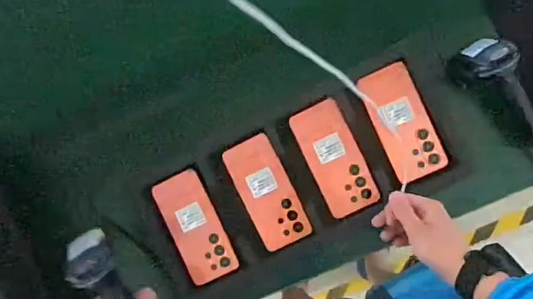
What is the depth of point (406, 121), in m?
0.646
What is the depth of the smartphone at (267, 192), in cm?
67.1
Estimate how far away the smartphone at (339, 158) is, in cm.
65.9
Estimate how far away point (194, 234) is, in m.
0.669
